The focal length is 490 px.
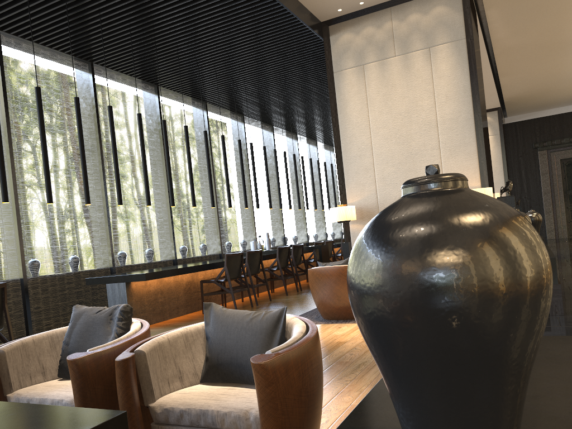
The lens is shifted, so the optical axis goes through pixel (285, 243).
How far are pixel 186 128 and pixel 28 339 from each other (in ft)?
18.5

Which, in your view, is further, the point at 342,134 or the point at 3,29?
the point at 342,134

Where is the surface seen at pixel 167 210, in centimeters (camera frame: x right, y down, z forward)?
(-214, -60, 894)

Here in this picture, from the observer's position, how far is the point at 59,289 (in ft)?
22.2

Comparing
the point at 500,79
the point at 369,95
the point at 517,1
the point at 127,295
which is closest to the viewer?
the point at 127,295

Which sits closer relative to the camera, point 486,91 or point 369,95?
point 369,95

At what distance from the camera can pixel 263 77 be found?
9054 millimetres

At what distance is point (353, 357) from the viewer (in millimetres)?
3668

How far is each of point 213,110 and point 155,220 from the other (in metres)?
18.0

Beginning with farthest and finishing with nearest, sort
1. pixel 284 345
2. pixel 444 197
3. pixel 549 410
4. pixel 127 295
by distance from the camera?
1. pixel 127 295
2. pixel 284 345
3. pixel 549 410
4. pixel 444 197

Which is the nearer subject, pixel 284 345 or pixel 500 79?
pixel 284 345

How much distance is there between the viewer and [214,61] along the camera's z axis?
8038 mm

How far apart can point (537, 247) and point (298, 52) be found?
8.00m

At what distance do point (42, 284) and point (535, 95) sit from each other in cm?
1412

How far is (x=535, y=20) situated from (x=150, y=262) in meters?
8.11

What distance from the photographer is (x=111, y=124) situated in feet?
20.4

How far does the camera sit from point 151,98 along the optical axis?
353 inches

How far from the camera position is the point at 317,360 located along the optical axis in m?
1.76

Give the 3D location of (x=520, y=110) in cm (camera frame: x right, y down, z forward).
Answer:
(782, -443, 1647)

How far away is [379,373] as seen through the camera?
3.19 meters

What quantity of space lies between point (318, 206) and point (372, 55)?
327 inches

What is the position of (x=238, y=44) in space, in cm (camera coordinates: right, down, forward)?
(-72, -301, 748)

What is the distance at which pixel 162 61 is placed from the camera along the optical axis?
7865 millimetres
